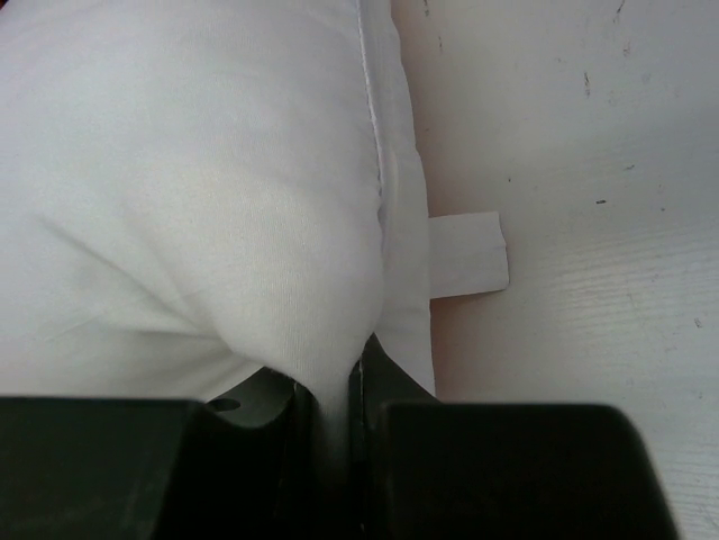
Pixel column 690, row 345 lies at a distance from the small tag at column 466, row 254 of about 11 cm.
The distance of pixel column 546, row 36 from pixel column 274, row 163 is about 21 cm.
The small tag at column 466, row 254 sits 25 cm from the camera.
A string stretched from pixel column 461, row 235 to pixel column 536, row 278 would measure 5 cm.
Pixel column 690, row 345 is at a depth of 20 cm.
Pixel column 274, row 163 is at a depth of 13 cm.
